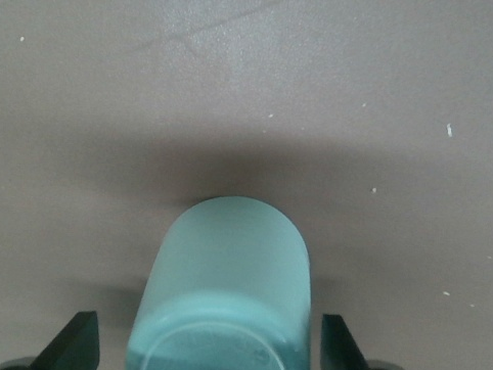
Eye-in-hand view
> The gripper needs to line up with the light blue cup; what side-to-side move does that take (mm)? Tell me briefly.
That's 4 millimetres right.
